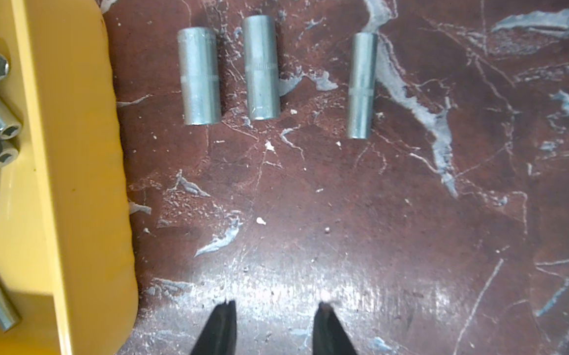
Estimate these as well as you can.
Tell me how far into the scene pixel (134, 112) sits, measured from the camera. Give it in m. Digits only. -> 0.196
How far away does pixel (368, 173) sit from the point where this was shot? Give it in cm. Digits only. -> 17.4
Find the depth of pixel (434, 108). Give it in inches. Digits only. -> 6.3
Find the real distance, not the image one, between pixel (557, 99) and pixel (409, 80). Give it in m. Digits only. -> 0.062
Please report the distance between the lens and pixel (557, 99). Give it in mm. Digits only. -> 149
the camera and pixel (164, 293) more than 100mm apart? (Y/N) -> Y
